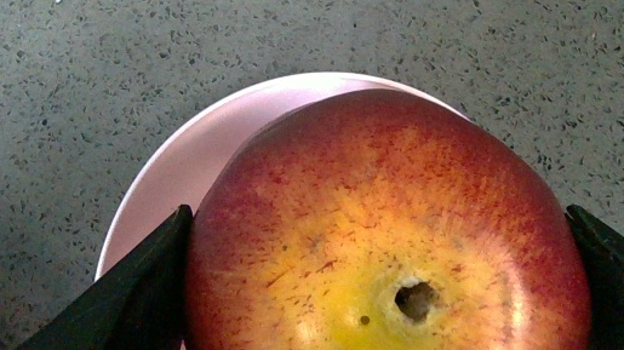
<question>How far to go forward till I'm level with the plate seen at <185, 165> (cm)?</question>
<answer>approx. 3.7 cm</answer>
<question>In order to align with the plate seen at <185, 165>, should the arm translate left or right?</question>
<answer>left</answer>
<question>Please say distance from gripper finger tip until the apple. In cm, please.</question>
<answer>approx. 3.2 cm</answer>
